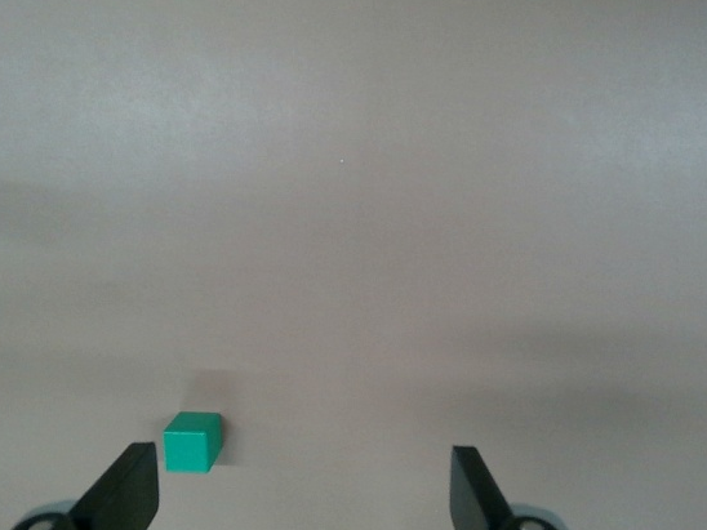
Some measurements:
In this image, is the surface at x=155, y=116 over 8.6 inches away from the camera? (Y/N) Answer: Y
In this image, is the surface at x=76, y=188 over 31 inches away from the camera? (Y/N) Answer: N
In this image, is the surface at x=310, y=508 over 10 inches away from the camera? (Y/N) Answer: Y
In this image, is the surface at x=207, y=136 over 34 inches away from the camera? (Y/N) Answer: N
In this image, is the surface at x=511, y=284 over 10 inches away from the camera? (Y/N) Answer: Y
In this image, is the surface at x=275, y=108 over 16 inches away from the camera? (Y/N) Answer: Y
